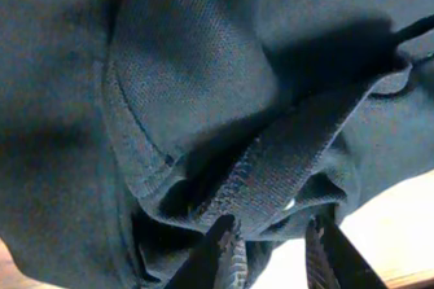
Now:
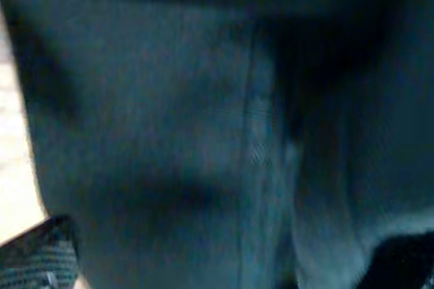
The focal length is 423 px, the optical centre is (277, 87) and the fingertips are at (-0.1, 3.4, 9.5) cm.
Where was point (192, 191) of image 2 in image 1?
[57, 132]
